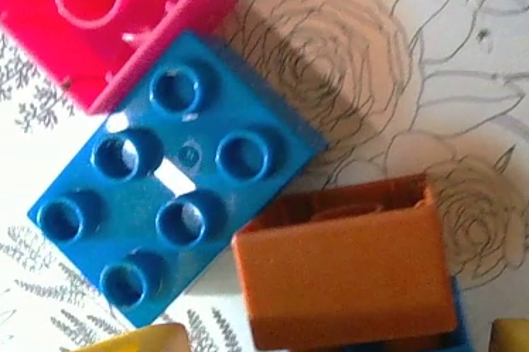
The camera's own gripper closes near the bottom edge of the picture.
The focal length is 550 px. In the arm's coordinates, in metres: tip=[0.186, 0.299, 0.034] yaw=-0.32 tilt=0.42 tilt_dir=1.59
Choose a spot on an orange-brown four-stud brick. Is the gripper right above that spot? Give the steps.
Orange-brown four-stud brick: at (340, 265)
Going straight down, the gripper lands at: (340, 348)
Error right in the picture ≈ 0.002 m
Error up in the picture ≈ 0.017 m
Picture right, in the arm's axes = (cos(yaw), sin(yaw)) = (cos(-0.32), sin(-0.32)) = (0.949, -0.315)
Picture up, in the arm's axes = (-sin(yaw), cos(yaw)) = (0.315, 0.949)
Move = error right * picture right + error up * picture up = 0.002 * (0.949, -0.315) + 0.017 * (0.315, 0.949) = (0.007, 0.016) m
Target = tip + move = (0.186, 0.299) + (0.007, 0.016) = (0.193, 0.315) m
Distance to move = sqrt(0.007^2 + 0.016^2) = 0.017 m
Lined up (within 0.02 m)? 0.017 < 0.02, so yes
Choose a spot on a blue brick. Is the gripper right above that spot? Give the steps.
Blue brick: at (202, 144)
Going straight down, the gripper lands at: (340, 348)
Error right in the picture ≈ -0.023 m
Error up in the picture ≈ 0.035 m
Picture right, in the arm's axes = (cos(yaw), sin(yaw)) = (cos(-0.32), sin(-0.32)) = (0.949, -0.315)
Picture up, in the arm's axes = (-sin(yaw), cos(yaw)) = (0.315, 0.949)
Move = error right * picture right + error up * picture up = -0.023 * (0.949, -0.315) + 0.035 * (0.315, 0.949) = (-0.011, 0.040) m
Target = tip + move = (0.186, 0.299) + (-0.011, 0.040) = (0.175, 0.339) m
Distance to move = sqrt((-0.011)^2 + 0.040^2) = 0.041 m
Lined up (within 0.02 m)? 0.041 >= 0.02, so no
